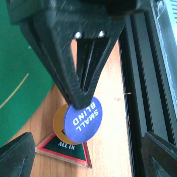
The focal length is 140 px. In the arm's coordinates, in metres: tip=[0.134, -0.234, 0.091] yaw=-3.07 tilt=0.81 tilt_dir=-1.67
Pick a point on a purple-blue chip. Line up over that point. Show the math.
Purple-blue chip: pixel (83, 118)
Spot straight below the gripper: (80, 142)
Offset right in the picture ≈ 0.002 m
Offset up in the picture ≈ 0.021 m
Picture right, in the arm's axes = (cos(yaw), sin(yaw)) = (cos(-3.07), sin(-3.07)) = (-0.997, -0.072)
Picture up, in the arm's axes = (-sin(yaw), cos(yaw)) = (0.072, -0.997)
Move = offset right × picture right + offset up × picture up = 0.002 × (-0.997, -0.072) + 0.021 × (0.072, -0.997) = (0.000, -0.021) m
Goal = tip + move = (0.134, -0.234) + (0.000, -0.021) = (0.134, -0.255) m
Distance to move = √(0.000² + (-0.021)²) = 0.021 m
Already lined up (within 0.02 m)? 0.021 ≥ 0.02, so no
